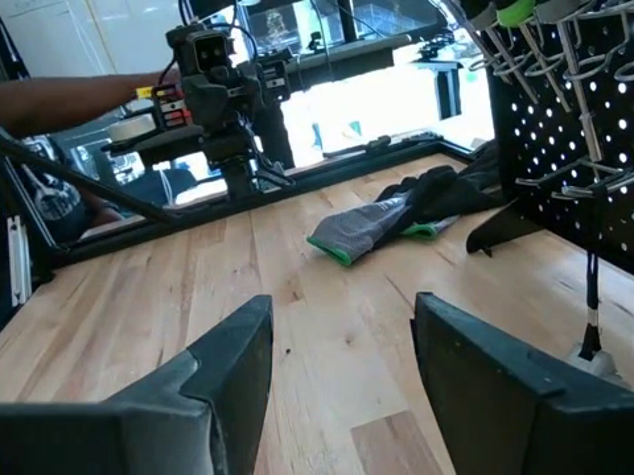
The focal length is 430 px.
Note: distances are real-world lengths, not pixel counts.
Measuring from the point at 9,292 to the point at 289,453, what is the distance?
634 millimetres

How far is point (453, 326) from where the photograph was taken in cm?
8.4

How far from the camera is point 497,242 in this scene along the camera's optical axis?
46.0 cm

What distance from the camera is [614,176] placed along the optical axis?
31.1cm

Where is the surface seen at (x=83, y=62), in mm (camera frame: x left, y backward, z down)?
(1414, -2545, -1061)

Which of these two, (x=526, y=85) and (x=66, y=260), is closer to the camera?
(x=526, y=85)

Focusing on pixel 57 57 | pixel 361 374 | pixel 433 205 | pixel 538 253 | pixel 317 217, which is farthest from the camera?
pixel 57 57

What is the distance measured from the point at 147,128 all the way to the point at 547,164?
3.075ft

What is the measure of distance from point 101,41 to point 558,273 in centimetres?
287.1

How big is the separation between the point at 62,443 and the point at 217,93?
0.52m

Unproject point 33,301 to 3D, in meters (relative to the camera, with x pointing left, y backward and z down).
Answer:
(0.428, -0.630, 0.097)

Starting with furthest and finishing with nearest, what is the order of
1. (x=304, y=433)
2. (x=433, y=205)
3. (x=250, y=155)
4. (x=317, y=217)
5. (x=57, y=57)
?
(x=57, y=57)
(x=250, y=155)
(x=317, y=217)
(x=433, y=205)
(x=304, y=433)

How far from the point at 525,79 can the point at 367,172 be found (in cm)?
43.7

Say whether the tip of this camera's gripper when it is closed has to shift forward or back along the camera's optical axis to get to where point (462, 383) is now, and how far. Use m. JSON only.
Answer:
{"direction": "back", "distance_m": 0.030}

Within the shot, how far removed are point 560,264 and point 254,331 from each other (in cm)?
39.9

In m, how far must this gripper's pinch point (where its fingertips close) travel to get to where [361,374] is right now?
0.25

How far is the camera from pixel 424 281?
43.0cm

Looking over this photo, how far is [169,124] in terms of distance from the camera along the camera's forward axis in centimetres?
55.6

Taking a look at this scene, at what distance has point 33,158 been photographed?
2.165 feet

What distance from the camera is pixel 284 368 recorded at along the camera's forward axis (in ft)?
1.20

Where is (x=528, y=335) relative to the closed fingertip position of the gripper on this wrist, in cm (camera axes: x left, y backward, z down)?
(-15.5, -22.2, 5.7)

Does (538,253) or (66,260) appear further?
(66,260)

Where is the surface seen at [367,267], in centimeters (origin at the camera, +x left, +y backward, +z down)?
(-5.7, -48.2, 3.3)

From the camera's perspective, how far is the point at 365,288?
1.461ft

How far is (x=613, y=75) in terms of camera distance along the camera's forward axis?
27.5 cm

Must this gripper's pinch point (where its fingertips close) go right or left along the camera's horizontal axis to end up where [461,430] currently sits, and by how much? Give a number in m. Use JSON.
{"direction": "right", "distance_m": 0.019}

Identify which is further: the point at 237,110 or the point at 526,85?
the point at 237,110
